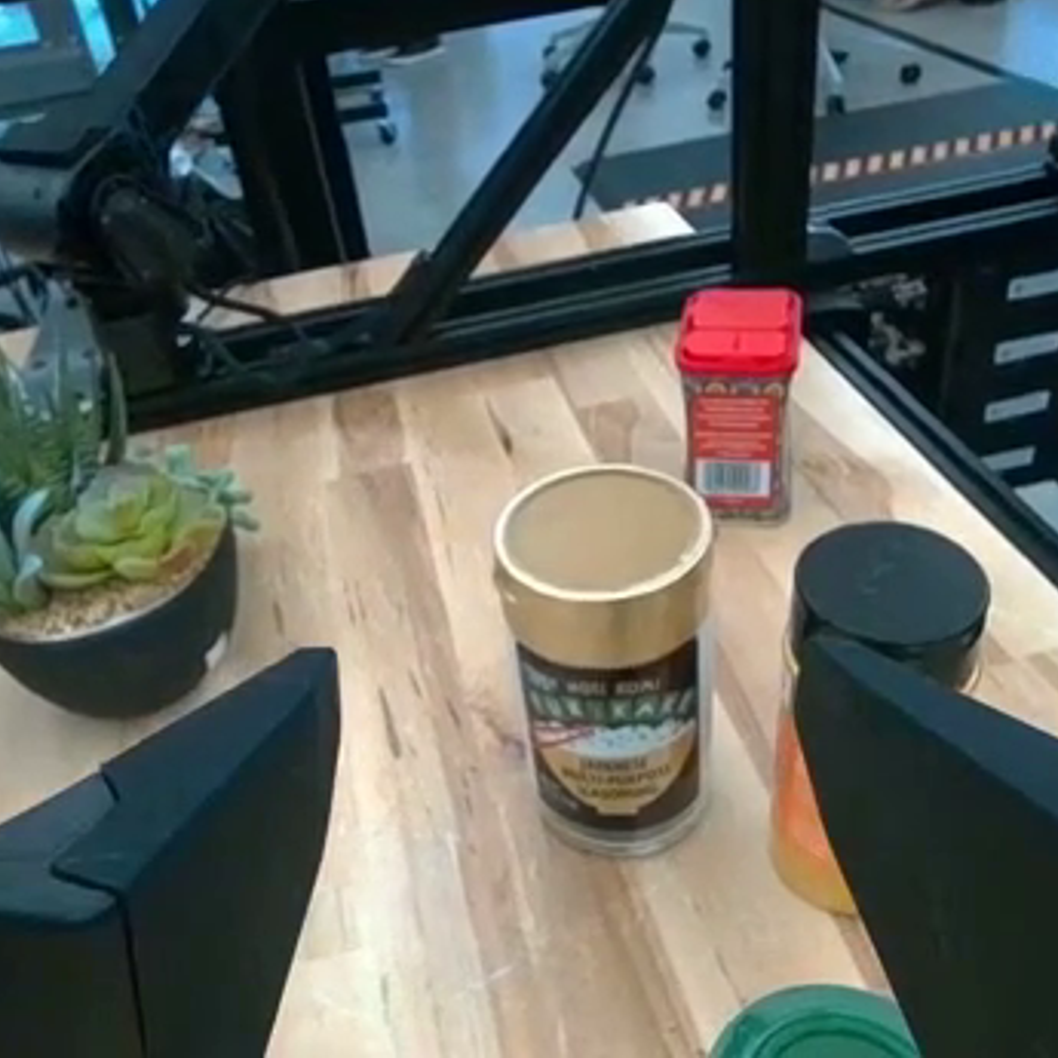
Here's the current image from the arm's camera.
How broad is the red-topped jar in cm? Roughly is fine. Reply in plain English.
I'd say 4 cm.
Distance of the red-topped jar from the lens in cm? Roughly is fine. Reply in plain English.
Depth: 40 cm.
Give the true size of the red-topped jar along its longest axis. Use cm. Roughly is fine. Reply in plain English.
About 10 cm.
